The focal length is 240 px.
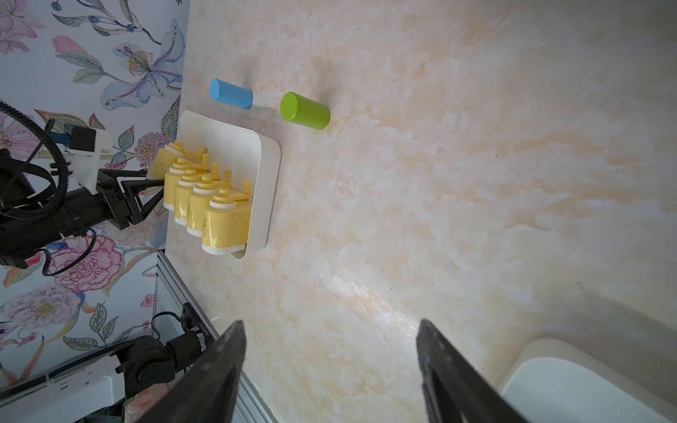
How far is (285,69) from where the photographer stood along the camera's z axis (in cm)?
34.3

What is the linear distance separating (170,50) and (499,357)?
0.769 meters

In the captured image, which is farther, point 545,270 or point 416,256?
point 416,256

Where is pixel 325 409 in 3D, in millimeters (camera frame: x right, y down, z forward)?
(-7, 262, 323)

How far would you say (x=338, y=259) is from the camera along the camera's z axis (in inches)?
11.75

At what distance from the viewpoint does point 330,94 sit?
295mm

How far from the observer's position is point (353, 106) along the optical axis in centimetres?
27.6

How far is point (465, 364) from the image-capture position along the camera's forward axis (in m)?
0.077

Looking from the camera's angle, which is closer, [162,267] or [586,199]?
[586,199]

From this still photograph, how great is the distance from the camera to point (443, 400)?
0.251ft

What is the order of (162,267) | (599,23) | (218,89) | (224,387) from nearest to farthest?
(224,387) → (599,23) → (218,89) → (162,267)

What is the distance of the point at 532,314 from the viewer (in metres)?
0.186

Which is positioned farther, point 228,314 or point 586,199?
point 228,314

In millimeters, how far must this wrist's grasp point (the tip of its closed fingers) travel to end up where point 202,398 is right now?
47

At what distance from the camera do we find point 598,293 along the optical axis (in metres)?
0.164

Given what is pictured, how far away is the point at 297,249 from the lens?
0.343 m

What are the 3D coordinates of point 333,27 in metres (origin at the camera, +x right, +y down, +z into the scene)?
(0.004, -0.200, 0.288)

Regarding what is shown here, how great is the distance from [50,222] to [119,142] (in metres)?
0.305

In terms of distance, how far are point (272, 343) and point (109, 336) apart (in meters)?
0.655

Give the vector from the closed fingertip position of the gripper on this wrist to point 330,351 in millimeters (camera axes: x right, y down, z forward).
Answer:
(0, 132, 216)

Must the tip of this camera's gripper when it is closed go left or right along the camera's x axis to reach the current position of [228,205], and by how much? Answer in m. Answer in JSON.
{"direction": "left", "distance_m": 0.146}

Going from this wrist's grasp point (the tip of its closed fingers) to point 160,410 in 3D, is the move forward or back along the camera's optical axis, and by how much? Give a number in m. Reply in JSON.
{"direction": "back", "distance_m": 0.039}

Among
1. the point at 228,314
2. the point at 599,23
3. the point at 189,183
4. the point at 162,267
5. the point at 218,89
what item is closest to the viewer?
the point at 599,23

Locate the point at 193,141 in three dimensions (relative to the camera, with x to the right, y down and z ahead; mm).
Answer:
(-289, -121, 496)

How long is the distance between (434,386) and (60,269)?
829 mm

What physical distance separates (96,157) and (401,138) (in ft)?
1.367

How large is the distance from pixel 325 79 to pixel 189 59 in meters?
0.407
